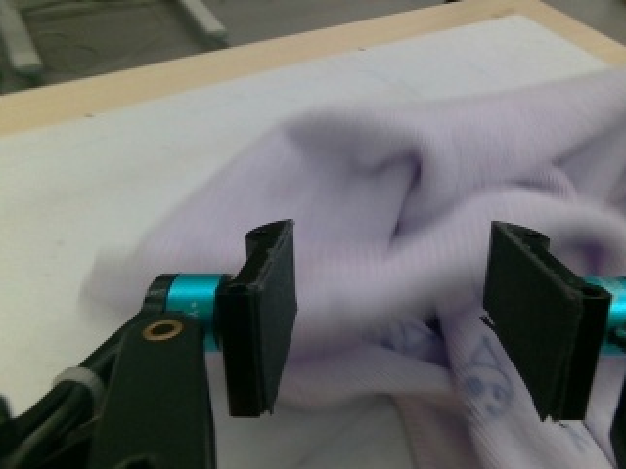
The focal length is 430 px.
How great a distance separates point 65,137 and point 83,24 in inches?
65.03

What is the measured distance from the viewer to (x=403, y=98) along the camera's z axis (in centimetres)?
29.6

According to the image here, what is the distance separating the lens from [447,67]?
328mm

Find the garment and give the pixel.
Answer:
(405, 206)

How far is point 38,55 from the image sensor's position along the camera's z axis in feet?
4.709

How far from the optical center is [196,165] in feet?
0.797

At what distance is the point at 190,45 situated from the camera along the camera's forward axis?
1544 millimetres

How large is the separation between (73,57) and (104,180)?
58.90 inches

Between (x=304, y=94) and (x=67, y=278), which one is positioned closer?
(x=67, y=278)

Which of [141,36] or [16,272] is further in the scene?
[141,36]

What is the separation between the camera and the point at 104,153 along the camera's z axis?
245mm

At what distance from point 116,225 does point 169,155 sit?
5.4 centimetres

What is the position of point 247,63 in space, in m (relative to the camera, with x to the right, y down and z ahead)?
(-0.051, -0.136, 0.342)

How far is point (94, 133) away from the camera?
25.6 centimetres

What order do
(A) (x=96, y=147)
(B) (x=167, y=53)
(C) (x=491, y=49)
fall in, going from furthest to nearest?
(B) (x=167, y=53)
(C) (x=491, y=49)
(A) (x=96, y=147)

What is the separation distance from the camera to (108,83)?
0.317 metres

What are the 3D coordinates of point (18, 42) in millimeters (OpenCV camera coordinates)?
(-880, -579, 1352)

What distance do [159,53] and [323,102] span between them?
143.0 centimetres
